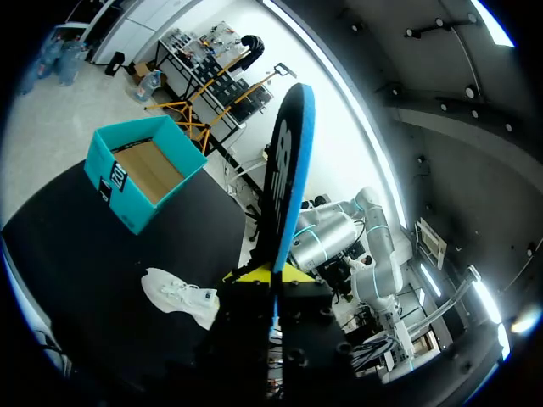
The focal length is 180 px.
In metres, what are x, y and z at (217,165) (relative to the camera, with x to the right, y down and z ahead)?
(-1.014, -0.595, 3.004)

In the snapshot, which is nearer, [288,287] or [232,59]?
[288,287]

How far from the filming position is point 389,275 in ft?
1.494

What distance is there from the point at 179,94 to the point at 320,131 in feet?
9.409

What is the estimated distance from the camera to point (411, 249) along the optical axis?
4499mm

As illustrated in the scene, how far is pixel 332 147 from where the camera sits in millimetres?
3307

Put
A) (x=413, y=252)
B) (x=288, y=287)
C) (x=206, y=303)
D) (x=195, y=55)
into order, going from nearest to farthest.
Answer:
1. (x=288, y=287)
2. (x=206, y=303)
3. (x=195, y=55)
4. (x=413, y=252)

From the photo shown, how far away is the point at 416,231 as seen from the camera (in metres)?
3.617

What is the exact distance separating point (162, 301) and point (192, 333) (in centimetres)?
13.6

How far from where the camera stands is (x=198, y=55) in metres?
2.240

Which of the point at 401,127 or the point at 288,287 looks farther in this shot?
the point at 401,127

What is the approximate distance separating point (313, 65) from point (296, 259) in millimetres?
3493

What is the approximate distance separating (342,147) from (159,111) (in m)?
3.406

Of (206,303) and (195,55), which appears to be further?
(195,55)

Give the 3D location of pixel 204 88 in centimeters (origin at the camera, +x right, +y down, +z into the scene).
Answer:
(-104.6, -165.1, 214.1)

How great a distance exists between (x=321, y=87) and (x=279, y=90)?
0.808 m

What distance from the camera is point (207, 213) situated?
0.767 meters

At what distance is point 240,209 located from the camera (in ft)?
3.472

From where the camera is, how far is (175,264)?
1.528 feet

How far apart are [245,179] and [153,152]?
2958 millimetres

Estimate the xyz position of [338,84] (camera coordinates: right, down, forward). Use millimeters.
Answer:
(1110, -2009, 2508)

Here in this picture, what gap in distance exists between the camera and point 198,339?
355mm

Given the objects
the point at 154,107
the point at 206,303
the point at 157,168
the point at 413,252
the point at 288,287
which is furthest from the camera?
the point at 413,252
